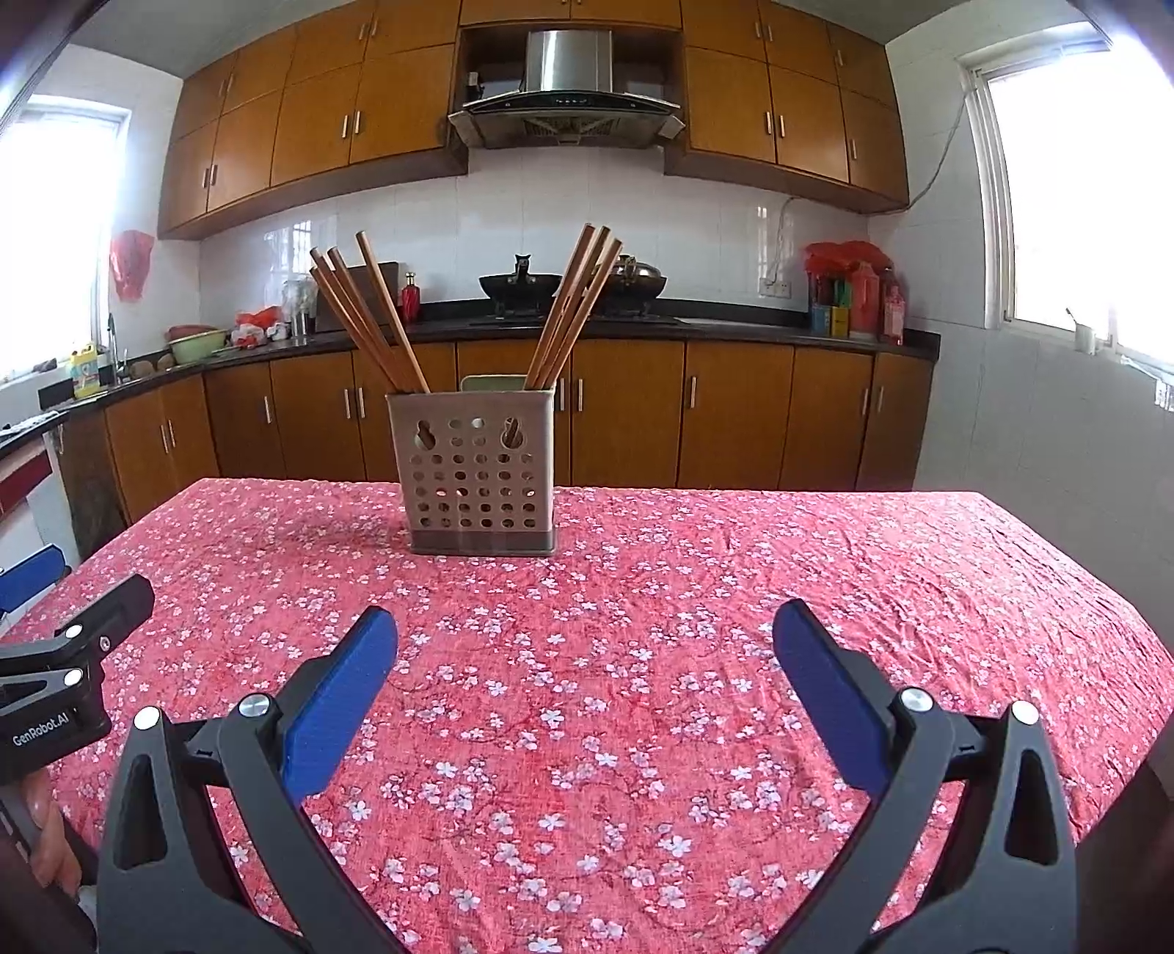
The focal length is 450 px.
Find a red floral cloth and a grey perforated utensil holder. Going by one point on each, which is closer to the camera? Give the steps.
Red floral cloth: at (588, 756), depth ~ 20.1 cm
Grey perforated utensil holder: at (475, 452), depth ~ 34.9 cm
Comparison: 20.1 < 34.9
Answer: red floral cloth
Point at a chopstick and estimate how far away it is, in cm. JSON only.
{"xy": [548, 339], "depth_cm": 31.3}
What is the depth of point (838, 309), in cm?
174.1
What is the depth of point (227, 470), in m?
1.510
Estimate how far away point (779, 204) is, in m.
1.776
